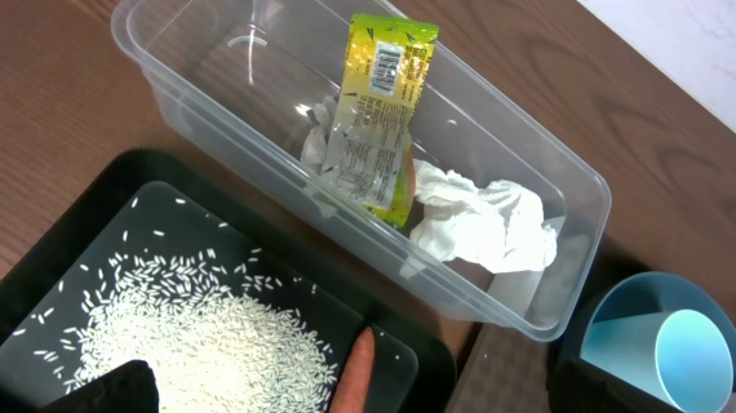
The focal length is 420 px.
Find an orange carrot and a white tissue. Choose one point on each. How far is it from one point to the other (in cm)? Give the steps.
Orange carrot: pixel (345, 411), depth ≈ 28.6 cm
White tissue: pixel (480, 226), depth ≈ 30.6 cm
Gap across the image ≈ 16.1 cm
Depth gap = 30.6 - 28.6 = 2.0 cm
Distance = √(gap across the image² + depth gap²) = √(16.1² + 2.0²) = 16.2 cm
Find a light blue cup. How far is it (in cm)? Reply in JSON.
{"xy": [652, 362], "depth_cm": 29.2}
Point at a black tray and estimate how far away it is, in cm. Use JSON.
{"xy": [415, 372], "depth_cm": 32.6}
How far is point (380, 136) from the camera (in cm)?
27.4
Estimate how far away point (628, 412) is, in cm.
6.7
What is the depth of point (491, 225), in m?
0.31
